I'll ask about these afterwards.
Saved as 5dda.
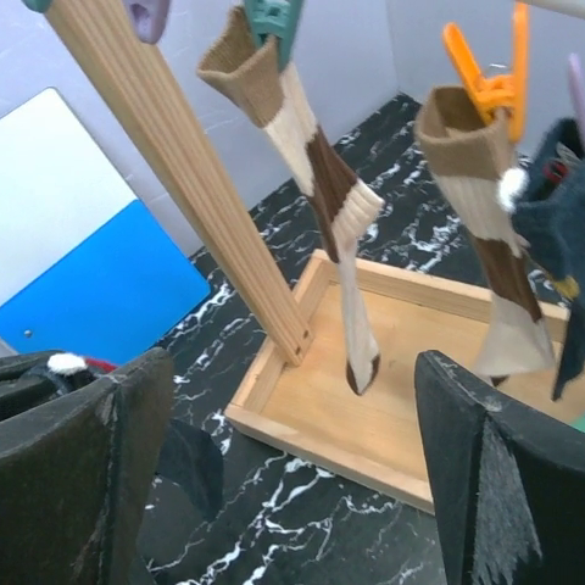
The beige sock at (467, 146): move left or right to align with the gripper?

Left

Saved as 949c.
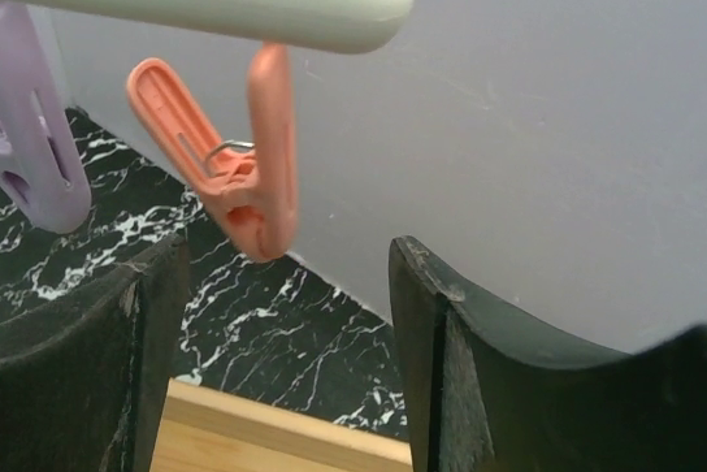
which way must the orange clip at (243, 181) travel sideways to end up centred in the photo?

Right

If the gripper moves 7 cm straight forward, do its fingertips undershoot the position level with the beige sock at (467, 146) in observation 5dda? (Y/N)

Y

